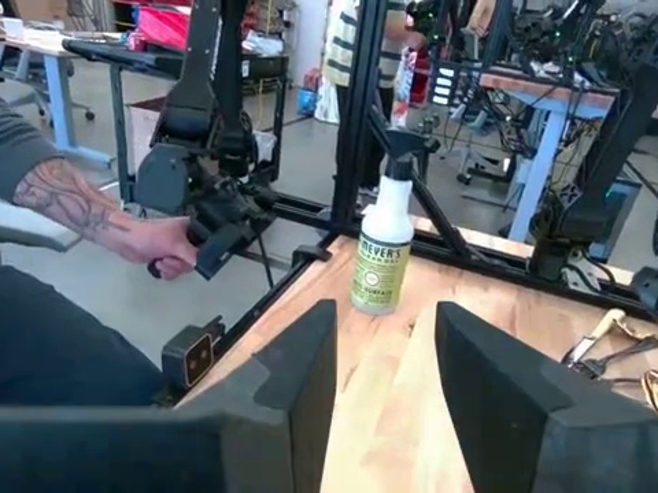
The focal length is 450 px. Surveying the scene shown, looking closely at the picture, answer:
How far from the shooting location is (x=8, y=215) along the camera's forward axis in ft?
2.908

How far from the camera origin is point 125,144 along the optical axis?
2.041 metres

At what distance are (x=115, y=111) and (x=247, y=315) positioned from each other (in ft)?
5.801

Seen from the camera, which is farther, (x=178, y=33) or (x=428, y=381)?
(x=178, y=33)

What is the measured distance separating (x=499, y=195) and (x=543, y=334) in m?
3.041

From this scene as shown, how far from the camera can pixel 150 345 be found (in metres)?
1.520

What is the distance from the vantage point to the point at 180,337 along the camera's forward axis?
0.441 m

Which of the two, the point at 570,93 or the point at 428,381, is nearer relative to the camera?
the point at 428,381

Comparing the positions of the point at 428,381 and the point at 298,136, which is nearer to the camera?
the point at 428,381

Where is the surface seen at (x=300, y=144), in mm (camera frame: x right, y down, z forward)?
(-234, -861, 3751)

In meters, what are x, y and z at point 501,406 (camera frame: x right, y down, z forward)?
(0.028, 0.026, 0.071)

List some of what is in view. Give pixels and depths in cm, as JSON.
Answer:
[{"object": "table", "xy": [390, 410], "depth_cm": 45.6}, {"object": "spray bottle", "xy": [388, 240], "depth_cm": 55.4}, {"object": "dark handle", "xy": [220, 234], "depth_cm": 48.8}]

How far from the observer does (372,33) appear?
0.662 m

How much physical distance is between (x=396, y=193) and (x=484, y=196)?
3.027 m

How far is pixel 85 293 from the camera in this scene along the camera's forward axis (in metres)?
1.728

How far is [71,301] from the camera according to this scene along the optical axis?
79.4 centimetres

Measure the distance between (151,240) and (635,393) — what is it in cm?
59.8

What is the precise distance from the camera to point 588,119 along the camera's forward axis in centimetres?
193.0
